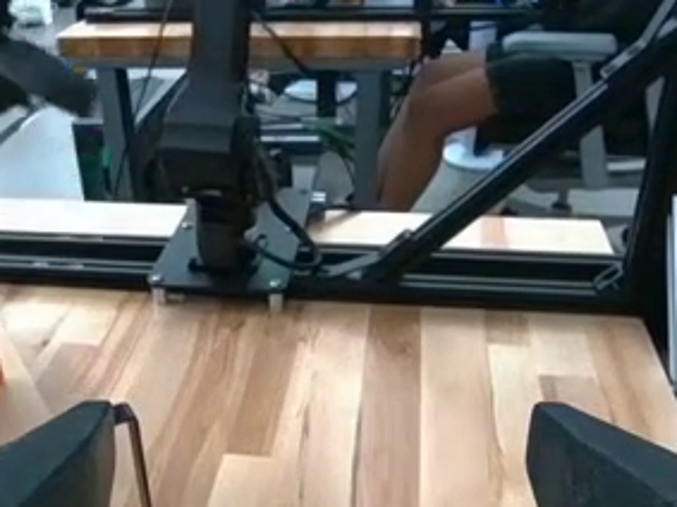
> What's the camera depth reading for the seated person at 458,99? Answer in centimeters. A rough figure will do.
238
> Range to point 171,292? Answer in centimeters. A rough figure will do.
70
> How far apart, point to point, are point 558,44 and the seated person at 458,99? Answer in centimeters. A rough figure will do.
33
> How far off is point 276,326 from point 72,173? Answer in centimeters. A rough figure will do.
280
